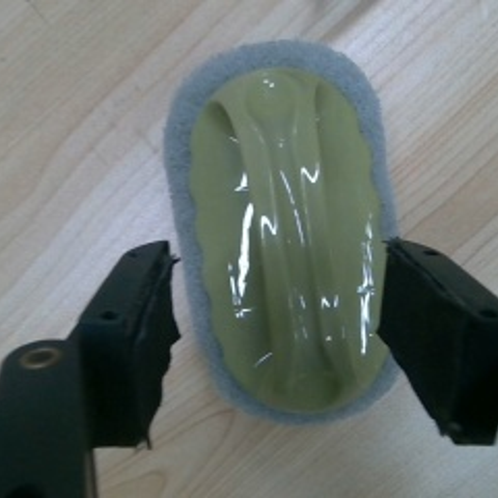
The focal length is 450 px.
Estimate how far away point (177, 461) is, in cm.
18.5
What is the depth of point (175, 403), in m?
0.185
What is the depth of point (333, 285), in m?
0.139
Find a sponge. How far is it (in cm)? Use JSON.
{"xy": [279, 185], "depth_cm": 13.7}
